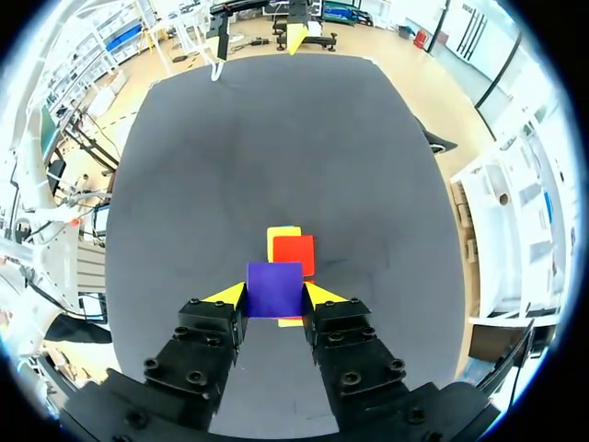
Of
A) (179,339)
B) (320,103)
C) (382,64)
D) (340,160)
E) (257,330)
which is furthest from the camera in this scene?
(382,64)

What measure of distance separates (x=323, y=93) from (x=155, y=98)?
448mm

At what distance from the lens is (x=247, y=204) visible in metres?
0.28

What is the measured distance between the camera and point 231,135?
0.32 metres

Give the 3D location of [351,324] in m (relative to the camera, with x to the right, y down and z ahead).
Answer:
(0.032, 0.052, 0.077)

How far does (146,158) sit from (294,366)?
1.474ft

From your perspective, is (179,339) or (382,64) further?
(382,64)

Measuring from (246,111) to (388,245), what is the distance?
342mm

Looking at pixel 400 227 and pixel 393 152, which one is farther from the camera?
pixel 393 152

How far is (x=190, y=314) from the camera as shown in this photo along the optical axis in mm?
77

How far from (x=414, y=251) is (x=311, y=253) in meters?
0.21

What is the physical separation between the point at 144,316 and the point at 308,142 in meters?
0.40

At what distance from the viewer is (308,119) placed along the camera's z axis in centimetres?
32.5

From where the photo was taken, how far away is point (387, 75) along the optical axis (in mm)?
1536

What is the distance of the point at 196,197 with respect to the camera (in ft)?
0.93

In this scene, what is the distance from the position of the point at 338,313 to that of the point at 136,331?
13.59 inches

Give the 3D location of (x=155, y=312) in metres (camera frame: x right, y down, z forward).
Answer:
(-0.201, 0.154, 0.230)

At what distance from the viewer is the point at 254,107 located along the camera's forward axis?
0.34m

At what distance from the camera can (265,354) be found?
21.3 cm

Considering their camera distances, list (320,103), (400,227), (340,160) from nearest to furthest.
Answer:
(400,227) < (340,160) < (320,103)

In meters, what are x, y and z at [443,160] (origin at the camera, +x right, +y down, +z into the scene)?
(1.387, -0.468, 1.204)

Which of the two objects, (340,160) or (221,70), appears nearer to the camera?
(340,160)

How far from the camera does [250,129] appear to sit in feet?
1.05
